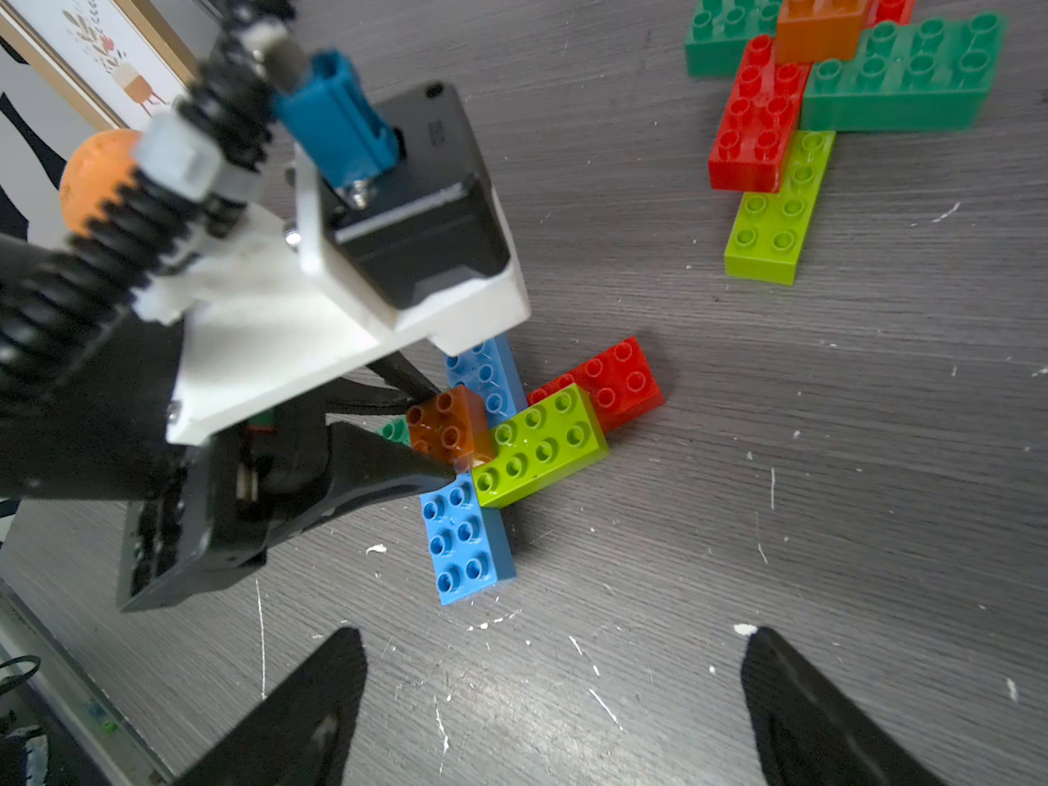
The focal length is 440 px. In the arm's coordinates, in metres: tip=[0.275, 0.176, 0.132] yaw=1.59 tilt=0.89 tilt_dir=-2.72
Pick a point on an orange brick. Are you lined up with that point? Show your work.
Orange brick: pixel (450, 435)
Going straight down, the gripper lands at: (678, 602)
Offset right in the image: about -0.081 m
Offset up in the image: about 0.065 m
Image right, in the arm's axes = (cos(yaw), sin(yaw)) = (cos(1.59), sin(1.59)) = (-0.019, 1.000)
Image up, in the arm's axes = (-sin(yaw), cos(yaw)) = (-1.000, -0.019)
Move = offset right * image right + offset up * image up = -0.081 * (-0.019, 1.000) + 0.065 * (-1.000, -0.019) = (-0.063, -0.082) m
Goal = tip + move = (0.275, 0.176) + (-0.063, -0.082) = (0.212, 0.094) m
Distance to move = sqrt((-0.063)^2 + (-0.082)^2) = 0.103 m
Lined up (within 0.02 m)? 0.103 >= 0.02, so no
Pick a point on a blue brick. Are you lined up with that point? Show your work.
Blue brick: pixel (468, 547)
Going straight down, the gripper lands at: (678, 602)
Offset right in the image: about -0.084 m
Offset up in the image: about 0.021 m
Image right, in the arm's axes = (cos(yaw), sin(yaw)) = (cos(1.59), sin(1.59)) = (-0.019, 1.000)
Image up, in the arm's axes = (-sin(yaw), cos(yaw)) = (-1.000, -0.019)
Move = offset right * image right + offset up * image up = -0.084 * (-0.019, 1.000) + 0.021 * (-1.000, -0.019) = (-0.019, -0.084) m
Goal = tip + move = (0.275, 0.176) + (-0.019, -0.084) = (0.256, 0.092) m
Distance to move = sqrt((-0.019)^2 + (-0.084)^2) = 0.086 m
Lined up (within 0.02 m)? 0.086 >= 0.02, so no
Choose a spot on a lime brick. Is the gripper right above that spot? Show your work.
Lime brick: pixel (774, 217)
Going straight down, the gripper lands at: (678, 602)
Offset right in the image: about 0.060 m
Offset up in the image: about 0.158 m
Image right, in the arm's axes = (cos(yaw), sin(yaw)) = (cos(1.59), sin(1.59)) = (-0.019, 1.000)
Image up, in the arm's axes = (-sin(yaw), cos(yaw)) = (-1.000, -0.019)
Move = offset right * image right + offset up * image up = 0.060 * (-0.019, 1.000) + 0.158 * (-1.000, -0.019) = (-0.159, 0.057) m
Goal = tip + move = (0.275, 0.176) + (-0.159, 0.057) = (0.116, 0.233) m
Distance to move = sqrt((-0.159)^2 + 0.057^2) = 0.169 m
Lined up (within 0.02 m)? 0.169 >= 0.02, so no
